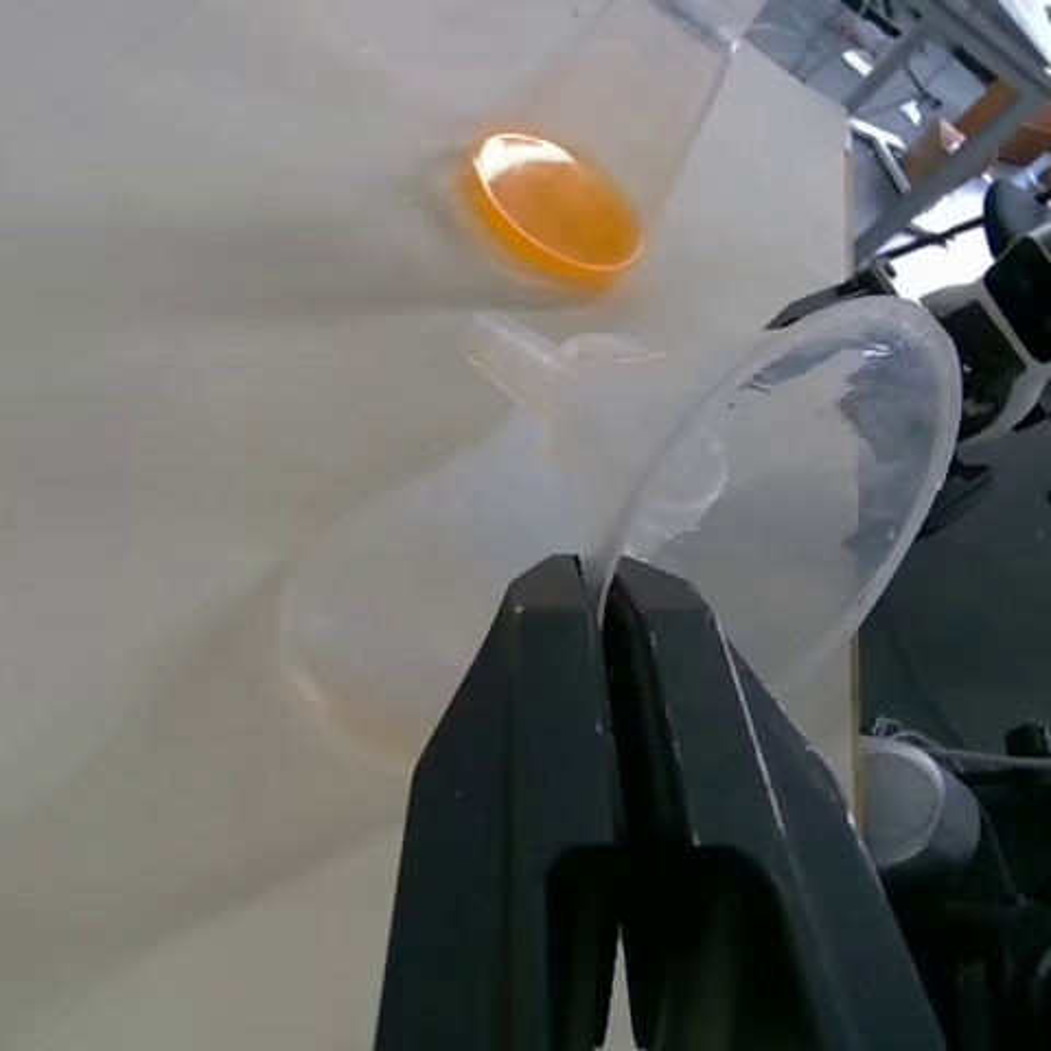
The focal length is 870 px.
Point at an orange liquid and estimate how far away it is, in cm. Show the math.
Location: (557, 213)
Opposite edges: (466, 164), (637, 257)
Size in pixels = sqrt((637 - 466)**2 + (257 - 164)**2) = 195 px
Real size ~ 9.1 cm
Distance from the camera = focal length * real size / size in pixels = 870 * 9.1 / 195 = 40.6 cm
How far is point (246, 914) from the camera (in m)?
0.21
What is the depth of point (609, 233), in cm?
41.9
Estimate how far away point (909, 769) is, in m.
0.47
